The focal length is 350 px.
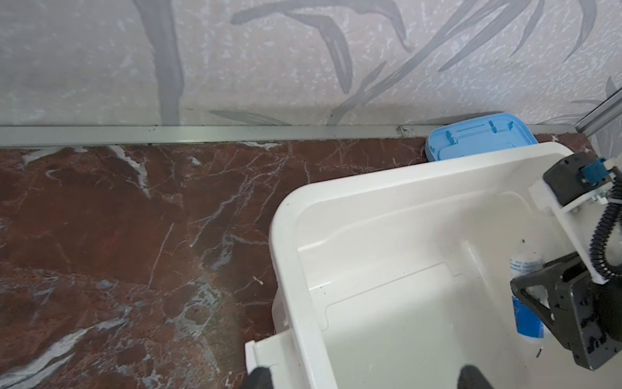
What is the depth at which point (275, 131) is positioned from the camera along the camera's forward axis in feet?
1.558

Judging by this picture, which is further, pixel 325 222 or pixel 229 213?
pixel 229 213

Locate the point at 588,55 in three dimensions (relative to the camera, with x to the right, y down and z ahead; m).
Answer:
(0.462, -0.216, 0.514)

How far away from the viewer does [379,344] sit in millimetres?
364

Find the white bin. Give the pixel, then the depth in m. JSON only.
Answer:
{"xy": [409, 178], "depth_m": 0.247}

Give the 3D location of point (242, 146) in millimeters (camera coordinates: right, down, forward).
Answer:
(-76, -53, 433)

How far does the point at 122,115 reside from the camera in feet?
1.370

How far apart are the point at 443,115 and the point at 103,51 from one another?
45.7 cm

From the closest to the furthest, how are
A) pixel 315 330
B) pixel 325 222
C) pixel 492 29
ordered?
pixel 315 330
pixel 325 222
pixel 492 29

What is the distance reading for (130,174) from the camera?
38.6cm

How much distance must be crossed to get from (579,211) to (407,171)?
0.479 ft

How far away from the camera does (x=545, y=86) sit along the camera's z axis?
55.9 centimetres

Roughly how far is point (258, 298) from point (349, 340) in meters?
0.100

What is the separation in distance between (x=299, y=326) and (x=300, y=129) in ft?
1.096

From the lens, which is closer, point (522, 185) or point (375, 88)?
point (522, 185)

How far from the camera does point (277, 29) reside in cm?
36.3

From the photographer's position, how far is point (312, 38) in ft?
1.250

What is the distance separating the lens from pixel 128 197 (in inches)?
14.76
